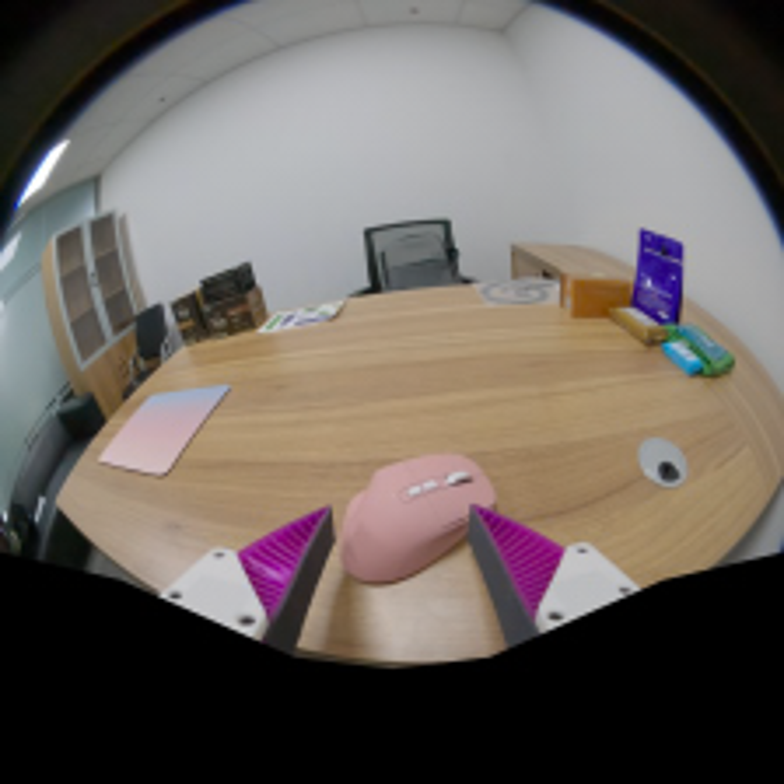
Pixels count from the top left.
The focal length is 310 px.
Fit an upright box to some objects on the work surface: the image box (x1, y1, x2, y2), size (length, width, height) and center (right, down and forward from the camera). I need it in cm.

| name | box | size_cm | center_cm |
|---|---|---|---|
| pink computer mouse | [340, 455, 497, 581] | [11.9, 6.2, 4.2] | [1.6, 8.7, 20.1] |

